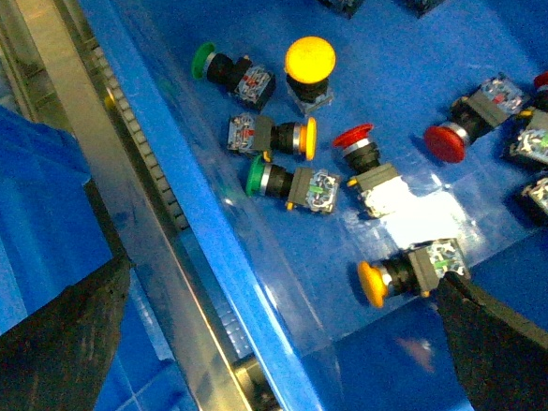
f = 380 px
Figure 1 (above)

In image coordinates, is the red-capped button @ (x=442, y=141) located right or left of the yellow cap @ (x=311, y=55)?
right

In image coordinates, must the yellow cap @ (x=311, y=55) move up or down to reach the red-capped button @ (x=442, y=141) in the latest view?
down

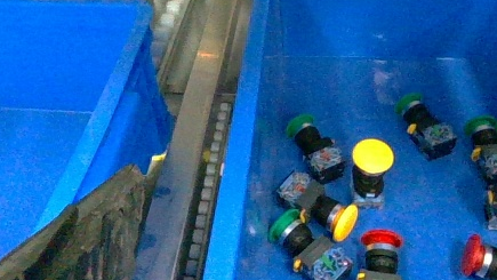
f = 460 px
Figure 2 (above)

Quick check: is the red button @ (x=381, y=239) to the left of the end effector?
no

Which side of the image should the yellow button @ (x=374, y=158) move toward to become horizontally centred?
left

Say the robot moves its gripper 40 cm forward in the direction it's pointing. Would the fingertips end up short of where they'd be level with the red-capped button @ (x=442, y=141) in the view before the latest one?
no

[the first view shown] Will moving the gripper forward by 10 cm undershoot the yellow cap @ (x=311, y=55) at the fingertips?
yes

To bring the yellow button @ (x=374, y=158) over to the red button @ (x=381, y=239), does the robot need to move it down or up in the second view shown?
down

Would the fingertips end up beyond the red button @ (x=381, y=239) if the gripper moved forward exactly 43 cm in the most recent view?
yes

